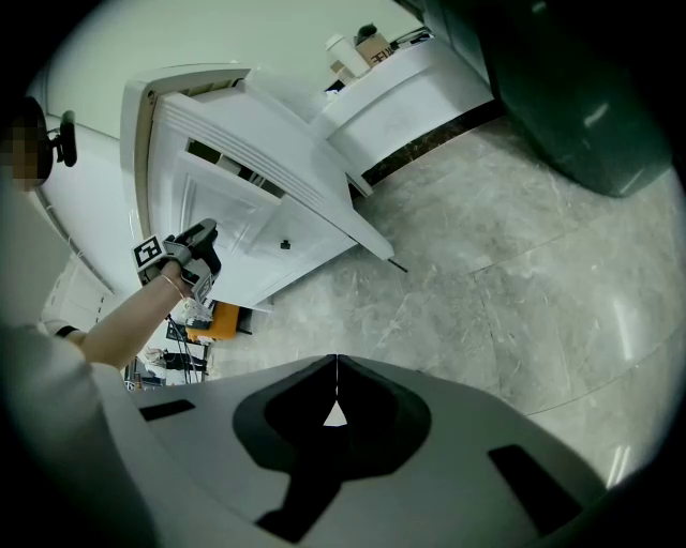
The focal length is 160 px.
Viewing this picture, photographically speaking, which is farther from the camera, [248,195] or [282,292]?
[282,292]

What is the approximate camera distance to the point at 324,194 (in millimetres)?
353

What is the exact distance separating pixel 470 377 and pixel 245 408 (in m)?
0.486

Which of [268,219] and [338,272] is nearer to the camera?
[268,219]

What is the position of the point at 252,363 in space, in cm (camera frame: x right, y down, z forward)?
(-70.8, 69.5, 111.0)

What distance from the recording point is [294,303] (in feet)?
3.054

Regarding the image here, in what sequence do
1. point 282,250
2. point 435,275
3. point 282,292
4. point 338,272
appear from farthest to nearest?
1. point 282,292
2. point 338,272
3. point 282,250
4. point 435,275

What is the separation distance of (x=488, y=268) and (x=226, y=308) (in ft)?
5.165

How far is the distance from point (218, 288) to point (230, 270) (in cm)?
25.8

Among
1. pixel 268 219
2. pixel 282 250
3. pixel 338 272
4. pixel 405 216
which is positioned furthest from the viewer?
pixel 338 272

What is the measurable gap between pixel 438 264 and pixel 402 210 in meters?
0.288

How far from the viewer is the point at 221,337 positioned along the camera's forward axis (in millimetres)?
1070

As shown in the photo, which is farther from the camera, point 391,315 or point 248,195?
point 391,315

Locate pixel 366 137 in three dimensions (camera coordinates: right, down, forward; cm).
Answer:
(10.6, -59.2, 55.9)

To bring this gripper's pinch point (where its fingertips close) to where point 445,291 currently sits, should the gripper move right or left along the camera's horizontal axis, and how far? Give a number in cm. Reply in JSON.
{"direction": "right", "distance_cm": 30.9}

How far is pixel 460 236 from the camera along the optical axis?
0.429 meters

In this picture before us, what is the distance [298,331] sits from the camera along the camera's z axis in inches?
32.41

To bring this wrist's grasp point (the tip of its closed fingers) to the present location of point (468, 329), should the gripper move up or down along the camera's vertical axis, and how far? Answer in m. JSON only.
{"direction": "down", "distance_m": 0.084}

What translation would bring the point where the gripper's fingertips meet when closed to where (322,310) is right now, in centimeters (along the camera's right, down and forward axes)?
(-8.2, 10.9, 64.1)

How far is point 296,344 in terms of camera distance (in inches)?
31.58

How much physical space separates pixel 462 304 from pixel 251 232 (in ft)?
2.038

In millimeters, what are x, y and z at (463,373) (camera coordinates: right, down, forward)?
(312, 246, 317)

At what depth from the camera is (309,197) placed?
344 mm

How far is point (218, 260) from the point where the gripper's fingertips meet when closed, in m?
0.354

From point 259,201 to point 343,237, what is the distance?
0.817 feet

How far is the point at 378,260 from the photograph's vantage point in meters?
0.617

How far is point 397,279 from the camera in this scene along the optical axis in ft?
1.771
